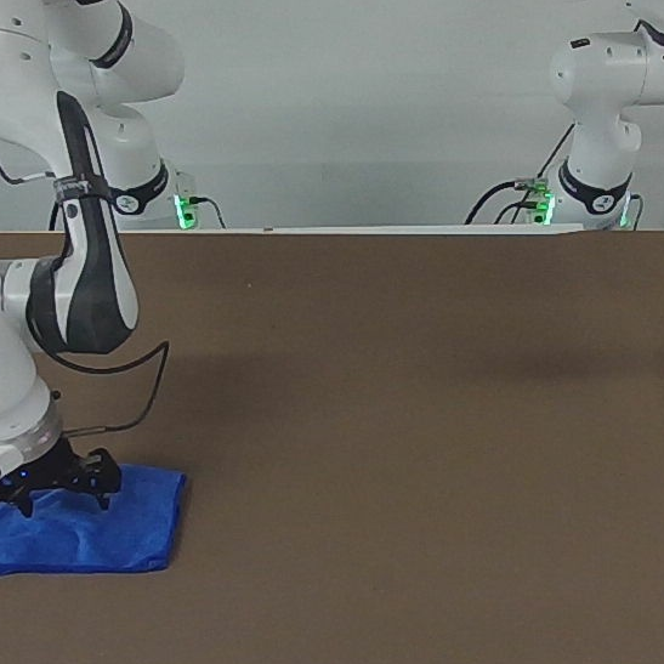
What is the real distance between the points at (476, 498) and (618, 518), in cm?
18.3
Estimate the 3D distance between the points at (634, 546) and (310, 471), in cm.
42.2
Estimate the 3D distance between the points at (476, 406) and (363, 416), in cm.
16.0
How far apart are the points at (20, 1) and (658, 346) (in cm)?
91.9
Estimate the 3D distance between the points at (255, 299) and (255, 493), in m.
0.34
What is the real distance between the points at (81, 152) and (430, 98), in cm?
119.0
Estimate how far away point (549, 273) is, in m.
1.21
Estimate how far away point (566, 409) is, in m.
1.05
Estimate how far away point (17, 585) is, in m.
0.89
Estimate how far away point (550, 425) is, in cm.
103.6
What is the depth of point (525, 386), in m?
1.07
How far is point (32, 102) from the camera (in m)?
0.71
